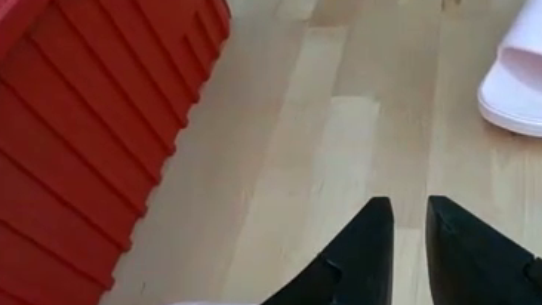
What is the distance between the camera and the spot at pixel x=434, y=21? Tell me briefly.
47.2 centimetres or so.

Ranking the spot at pixel x=357, y=205 and the spot at pixel x=283, y=94 by distance from the camera, which comes out farther? Answer in a sentence.
The spot at pixel x=283, y=94, it's more distant.

farther from camera: the spot at pixel x=147, y=277 or the spot at pixel x=397, y=17? Answer in a sentence.
The spot at pixel x=397, y=17 is further away.

How distant is the spot at pixel x=283, y=94 from the spot at pixel x=434, y=21? Tell me briefly.
approx 17.3 centimetres

From the camera, how far is the spot at pixel x=211, y=99? Tell me briefly.
Close to 51.0 centimetres.

Give me the depth of the spot at pixel x=308, y=68. Tell me briefly.
48.9 centimetres from the camera.

Work out how far the spot at pixel x=357, y=205 is from the spot at pixel x=397, y=17. Tell me briefly.
About 23.3 centimetres apart.

